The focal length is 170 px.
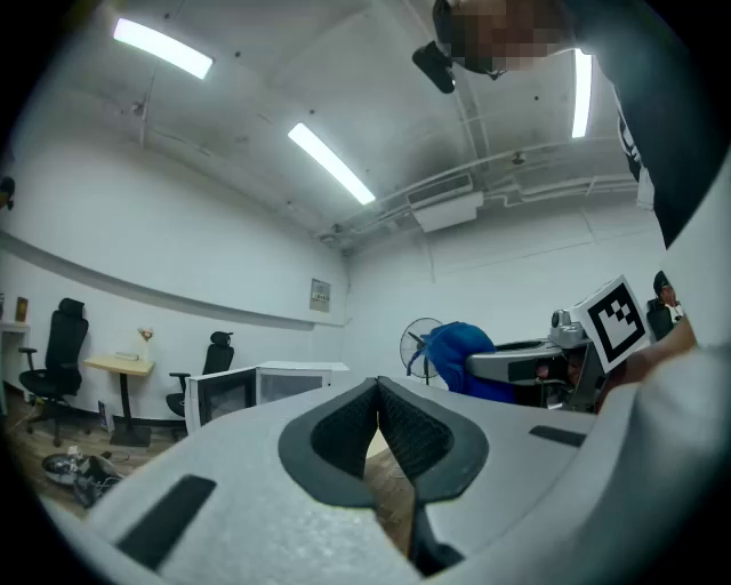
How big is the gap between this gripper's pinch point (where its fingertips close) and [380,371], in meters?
2.750

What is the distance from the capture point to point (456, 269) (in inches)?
92.87

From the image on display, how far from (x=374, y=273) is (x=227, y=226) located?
238.0 centimetres

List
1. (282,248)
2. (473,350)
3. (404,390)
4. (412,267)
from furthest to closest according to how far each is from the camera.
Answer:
(412,267), (282,248), (473,350), (404,390)

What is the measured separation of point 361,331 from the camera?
9.796 ft

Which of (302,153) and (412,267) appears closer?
(302,153)

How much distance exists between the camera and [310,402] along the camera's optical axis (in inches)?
2.87

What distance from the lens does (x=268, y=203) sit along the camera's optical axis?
221.3cm

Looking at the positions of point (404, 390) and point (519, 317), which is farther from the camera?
point (519, 317)

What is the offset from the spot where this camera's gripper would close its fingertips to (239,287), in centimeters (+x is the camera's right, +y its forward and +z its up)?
(-164.0, 173.2, 15.2)

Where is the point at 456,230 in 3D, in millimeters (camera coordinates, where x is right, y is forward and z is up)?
(1337, 2463, 1023)

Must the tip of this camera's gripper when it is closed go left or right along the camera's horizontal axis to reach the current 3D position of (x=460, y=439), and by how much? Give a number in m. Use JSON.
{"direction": "right", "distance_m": 0.022}

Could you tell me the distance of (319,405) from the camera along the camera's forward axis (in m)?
0.071

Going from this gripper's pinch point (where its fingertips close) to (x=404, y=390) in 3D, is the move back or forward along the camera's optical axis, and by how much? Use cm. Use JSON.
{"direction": "back", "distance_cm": 2.1}

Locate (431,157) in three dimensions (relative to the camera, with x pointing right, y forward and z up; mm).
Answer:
(750, 1761, 1731)

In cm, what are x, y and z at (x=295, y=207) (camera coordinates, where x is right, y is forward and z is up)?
(-115.3, 234.5, 134.1)

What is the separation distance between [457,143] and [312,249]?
260.7cm

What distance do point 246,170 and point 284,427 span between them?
9.007 ft

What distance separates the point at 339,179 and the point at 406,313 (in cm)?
203.4

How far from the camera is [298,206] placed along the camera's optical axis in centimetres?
233.6

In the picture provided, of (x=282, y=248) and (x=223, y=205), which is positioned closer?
(x=223, y=205)

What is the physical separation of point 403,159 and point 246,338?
3.009m

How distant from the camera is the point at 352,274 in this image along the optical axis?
341.4 cm

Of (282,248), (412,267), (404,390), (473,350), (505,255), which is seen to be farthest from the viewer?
(412,267)

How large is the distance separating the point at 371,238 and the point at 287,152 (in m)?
1.983

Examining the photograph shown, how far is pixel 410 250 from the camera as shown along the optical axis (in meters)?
2.833

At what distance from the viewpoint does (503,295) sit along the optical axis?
193.0cm
